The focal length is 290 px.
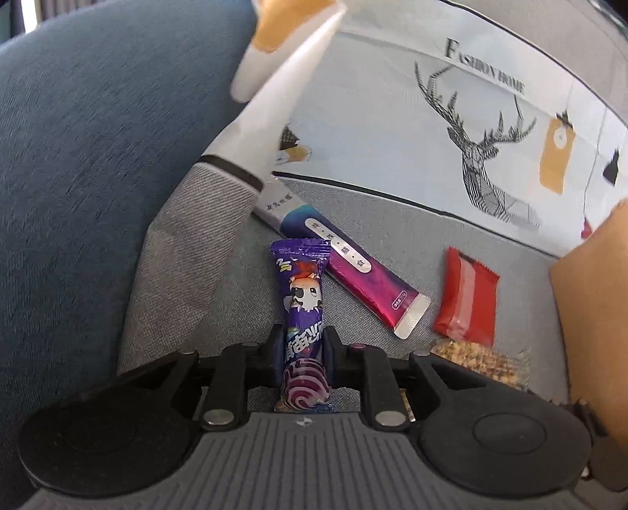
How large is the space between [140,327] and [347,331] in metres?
0.119

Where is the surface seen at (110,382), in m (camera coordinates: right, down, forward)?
(-0.057, 0.035, 0.066)

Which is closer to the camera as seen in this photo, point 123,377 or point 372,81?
point 123,377

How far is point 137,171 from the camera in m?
0.100

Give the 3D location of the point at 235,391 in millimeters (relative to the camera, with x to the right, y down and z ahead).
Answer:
(-19, 34, 70)

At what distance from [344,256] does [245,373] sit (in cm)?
12.7

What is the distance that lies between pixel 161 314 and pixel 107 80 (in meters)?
0.103

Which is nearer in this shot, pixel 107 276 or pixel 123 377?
pixel 123 377

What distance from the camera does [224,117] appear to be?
0.154 m

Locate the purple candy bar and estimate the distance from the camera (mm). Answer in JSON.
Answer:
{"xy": [304, 310], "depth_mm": 142}

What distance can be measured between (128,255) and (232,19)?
0.619 feet

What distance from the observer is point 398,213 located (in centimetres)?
23.5

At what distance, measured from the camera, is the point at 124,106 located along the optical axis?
88 millimetres

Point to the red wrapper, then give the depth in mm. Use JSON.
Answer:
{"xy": [467, 298], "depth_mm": 193}

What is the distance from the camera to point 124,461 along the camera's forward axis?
0.131ft

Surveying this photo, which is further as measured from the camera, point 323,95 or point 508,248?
point 323,95

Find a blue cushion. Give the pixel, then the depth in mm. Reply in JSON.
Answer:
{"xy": [90, 165], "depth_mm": 77}

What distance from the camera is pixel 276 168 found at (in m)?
0.243

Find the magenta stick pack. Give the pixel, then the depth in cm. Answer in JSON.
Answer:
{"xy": [353, 267], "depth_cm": 19.1}

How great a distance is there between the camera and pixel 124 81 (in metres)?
0.086

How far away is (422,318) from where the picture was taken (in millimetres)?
188

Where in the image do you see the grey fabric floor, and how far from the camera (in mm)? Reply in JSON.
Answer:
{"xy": [393, 220], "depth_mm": 229}
